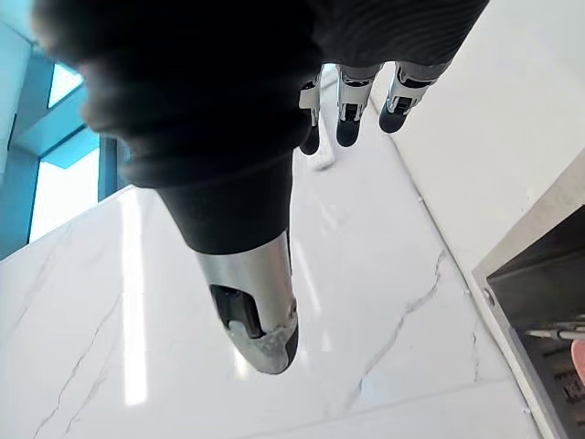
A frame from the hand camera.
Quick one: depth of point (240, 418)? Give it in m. 0.583 m
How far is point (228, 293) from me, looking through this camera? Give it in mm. 74 mm
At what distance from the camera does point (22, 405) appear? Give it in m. 0.793 m
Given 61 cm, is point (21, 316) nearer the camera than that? no
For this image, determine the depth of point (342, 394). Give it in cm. 57.8 cm
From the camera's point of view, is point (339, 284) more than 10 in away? yes
